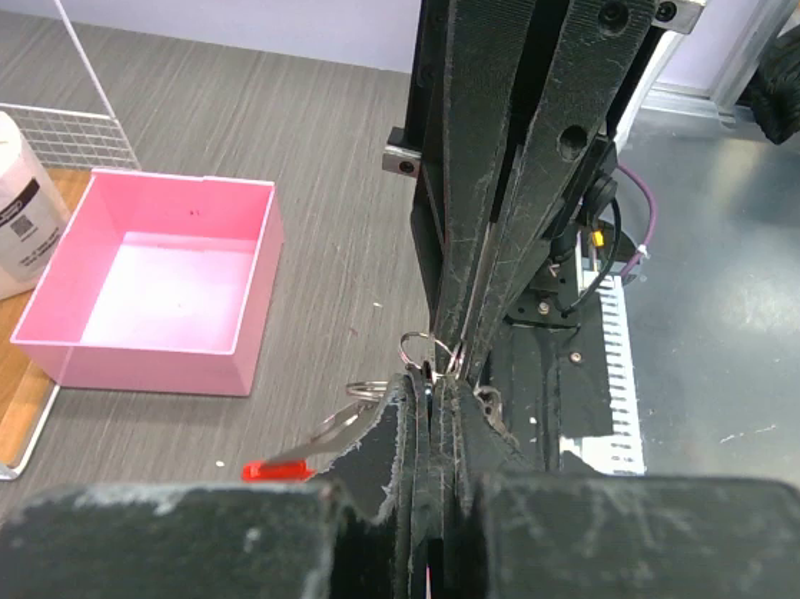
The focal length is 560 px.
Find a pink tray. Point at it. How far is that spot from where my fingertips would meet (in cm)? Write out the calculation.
Where the fingertips would meet: pixel (432, 389), depth ≈ 14.9 cm
Pink tray: pixel (149, 302), depth ≈ 48.1 cm
Forward = object depth - fingertip depth = 48.1 - 14.9 = 33.2 cm
Right of the fingertips ≈ -25.1 cm
Down from the fingertips ≈ -3.4 cm
Straight-line distance = √(forward² + right² + down²) = √(33.2² + (-25.1)² + (-3.4)²) = 41.8 cm
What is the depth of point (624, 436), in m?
0.46
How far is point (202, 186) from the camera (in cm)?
47.1
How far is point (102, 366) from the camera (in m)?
0.40
